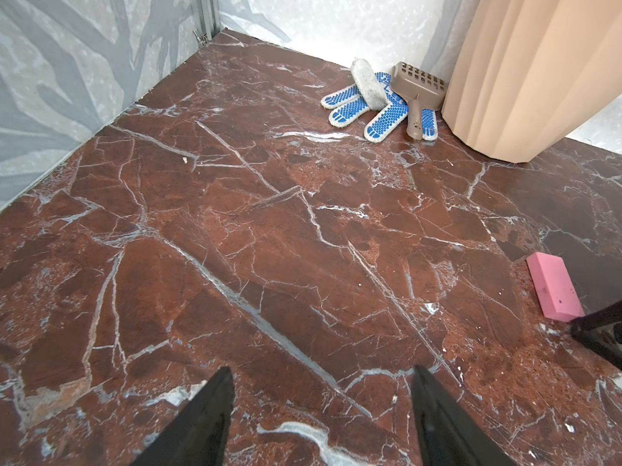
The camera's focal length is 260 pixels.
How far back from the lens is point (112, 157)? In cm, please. 27.5
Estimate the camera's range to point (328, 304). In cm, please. 22.0
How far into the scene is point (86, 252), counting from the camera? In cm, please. 21.9
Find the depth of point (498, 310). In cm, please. 23.6
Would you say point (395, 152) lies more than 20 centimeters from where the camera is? Yes.
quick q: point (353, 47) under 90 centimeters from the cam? Yes.
